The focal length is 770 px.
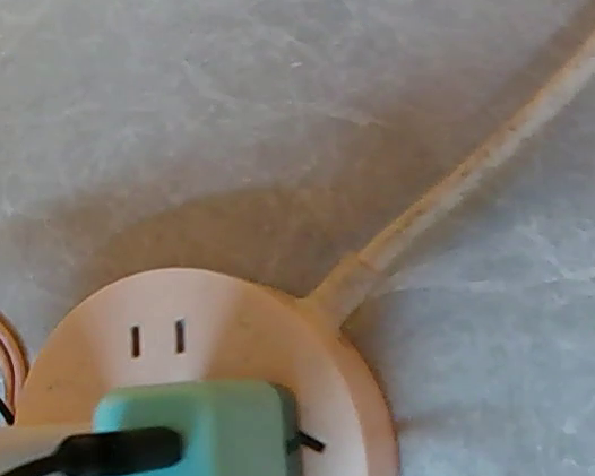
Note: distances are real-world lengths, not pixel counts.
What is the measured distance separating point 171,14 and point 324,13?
52mm

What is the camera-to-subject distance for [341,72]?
0.699ft

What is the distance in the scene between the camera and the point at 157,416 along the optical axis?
0.419 ft

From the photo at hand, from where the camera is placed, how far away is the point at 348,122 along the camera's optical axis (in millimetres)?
209

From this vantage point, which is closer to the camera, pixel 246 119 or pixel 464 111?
pixel 464 111

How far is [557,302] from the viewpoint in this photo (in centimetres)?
18.1

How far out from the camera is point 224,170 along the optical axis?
21.8cm

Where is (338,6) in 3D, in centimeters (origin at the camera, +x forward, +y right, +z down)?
(21.8, 1.1, -7.0)

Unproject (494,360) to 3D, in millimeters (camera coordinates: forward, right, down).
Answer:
(183, 49, 30)

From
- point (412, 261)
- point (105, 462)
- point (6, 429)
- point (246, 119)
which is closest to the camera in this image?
point (105, 462)

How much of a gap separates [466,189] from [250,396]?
0.281 ft

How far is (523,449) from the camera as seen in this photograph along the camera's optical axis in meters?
0.176

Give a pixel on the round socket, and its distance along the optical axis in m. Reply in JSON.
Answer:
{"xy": [253, 325], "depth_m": 0.174}

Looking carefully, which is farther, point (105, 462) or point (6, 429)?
point (6, 429)

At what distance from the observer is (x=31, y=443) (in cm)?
14.6

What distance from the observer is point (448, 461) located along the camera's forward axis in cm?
18.1

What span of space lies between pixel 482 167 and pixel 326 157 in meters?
0.042

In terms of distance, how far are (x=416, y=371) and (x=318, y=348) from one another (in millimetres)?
35
